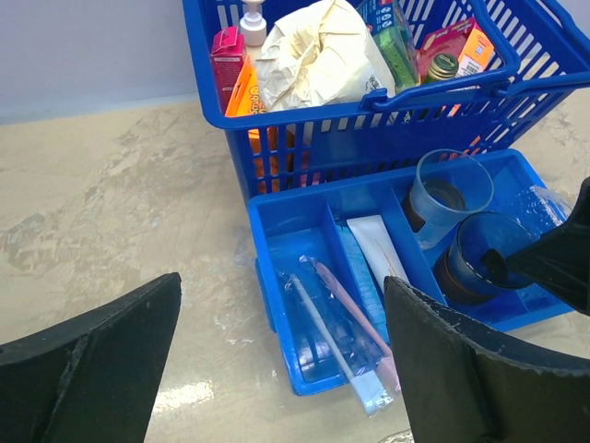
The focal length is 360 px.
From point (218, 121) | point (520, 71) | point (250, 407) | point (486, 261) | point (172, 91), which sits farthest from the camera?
point (172, 91)

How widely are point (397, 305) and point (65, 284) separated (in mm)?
410

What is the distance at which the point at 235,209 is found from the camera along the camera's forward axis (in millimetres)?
470

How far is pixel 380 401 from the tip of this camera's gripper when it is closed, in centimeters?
17.4

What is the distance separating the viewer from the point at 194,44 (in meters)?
0.32

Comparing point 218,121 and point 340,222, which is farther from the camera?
point 340,222

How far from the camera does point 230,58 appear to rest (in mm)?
372

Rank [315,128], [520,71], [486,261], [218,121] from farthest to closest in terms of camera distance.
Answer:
[520,71] > [486,261] > [315,128] > [218,121]

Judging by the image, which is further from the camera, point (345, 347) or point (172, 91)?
point (172, 91)

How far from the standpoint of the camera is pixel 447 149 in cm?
39.1

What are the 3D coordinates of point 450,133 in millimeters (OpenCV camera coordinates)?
(160, -97, 382)

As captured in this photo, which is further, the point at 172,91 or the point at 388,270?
the point at 172,91

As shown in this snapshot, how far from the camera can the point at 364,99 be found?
0.29 m

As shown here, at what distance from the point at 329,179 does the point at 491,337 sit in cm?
33.8

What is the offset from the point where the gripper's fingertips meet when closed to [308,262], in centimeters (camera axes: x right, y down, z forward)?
(1.7, 2.1, 28.3)

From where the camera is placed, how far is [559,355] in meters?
0.07

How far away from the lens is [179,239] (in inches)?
17.40

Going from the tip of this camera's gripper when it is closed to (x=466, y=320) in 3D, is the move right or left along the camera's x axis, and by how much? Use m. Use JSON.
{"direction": "right", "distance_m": 0.052}

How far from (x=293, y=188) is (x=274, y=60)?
0.13 metres

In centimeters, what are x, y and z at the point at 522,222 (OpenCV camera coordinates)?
(23.8, -0.2, 38.2)

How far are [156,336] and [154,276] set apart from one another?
0.32m

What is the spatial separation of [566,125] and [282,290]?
566mm

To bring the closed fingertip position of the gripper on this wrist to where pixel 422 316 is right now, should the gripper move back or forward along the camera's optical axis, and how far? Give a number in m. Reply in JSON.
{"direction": "back", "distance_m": 0.046}

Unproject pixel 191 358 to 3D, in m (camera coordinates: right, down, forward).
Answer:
(-0.116, 0.141, 0.377)

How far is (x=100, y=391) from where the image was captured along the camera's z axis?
87 millimetres

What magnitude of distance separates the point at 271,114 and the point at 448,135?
0.21 meters

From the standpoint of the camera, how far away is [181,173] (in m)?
0.49
